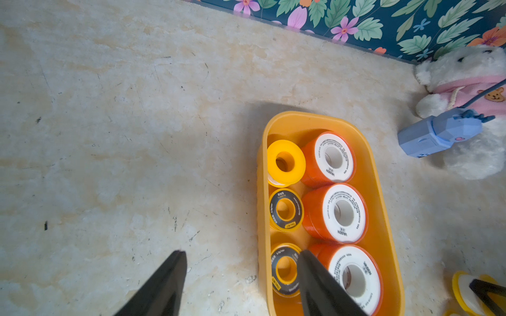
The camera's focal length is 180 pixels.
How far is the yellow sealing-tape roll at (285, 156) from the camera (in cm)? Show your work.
True size ~ 5.9 cm
Opposite edges: (285, 139), (287, 185)
Apparent size = sqrt((287 - 285)**2 + (185 - 139)**2) = 46 px
Depth = focal length * true size / apparent size = 180 * 5.9 / 46 = 23.1 cm
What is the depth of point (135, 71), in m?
0.279
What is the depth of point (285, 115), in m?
0.235
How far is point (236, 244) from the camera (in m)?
0.235
